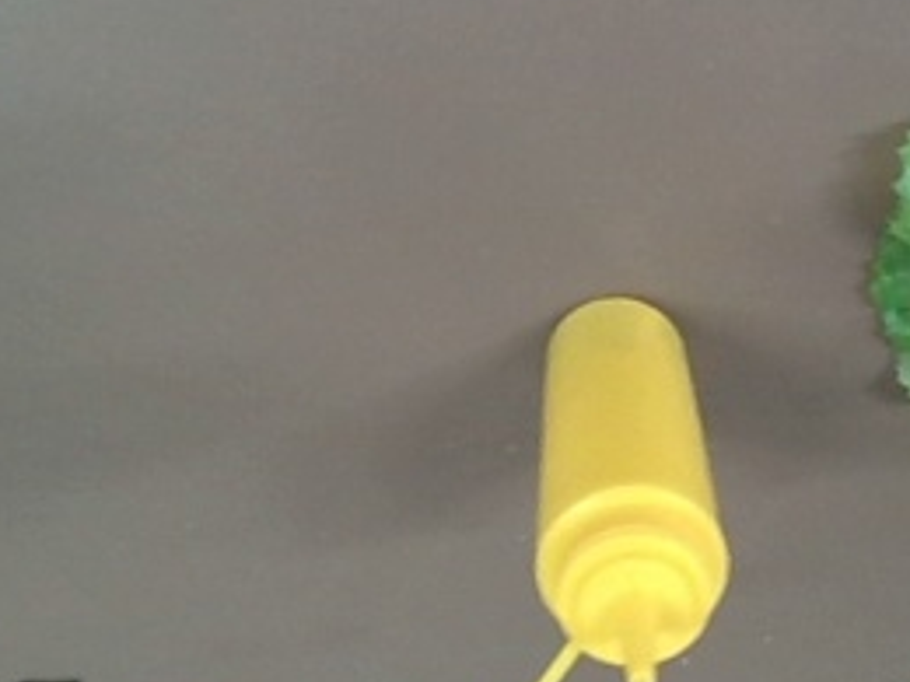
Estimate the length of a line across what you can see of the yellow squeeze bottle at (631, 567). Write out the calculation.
Physical span ≈ 4.7 cm
Edges: (537, 546), (721, 587)
Span in the image = √((721 − 537)² + (587 − 546)²) = 189 px
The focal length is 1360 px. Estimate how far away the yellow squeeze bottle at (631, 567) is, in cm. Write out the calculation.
Distance from the camera = focal length × physical span ÷ span in the image = 1360 × 4.7 ÷ 189 = 33.8 cm
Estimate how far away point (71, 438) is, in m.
0.480
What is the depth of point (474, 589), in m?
0.501
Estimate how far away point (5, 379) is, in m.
0.473
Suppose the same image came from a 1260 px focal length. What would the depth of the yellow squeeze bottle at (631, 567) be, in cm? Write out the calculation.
Distance from the camera = focal length × physical span ÷ span in the image = 1260 × 4.7 ÷ 189 = 31.3 cm
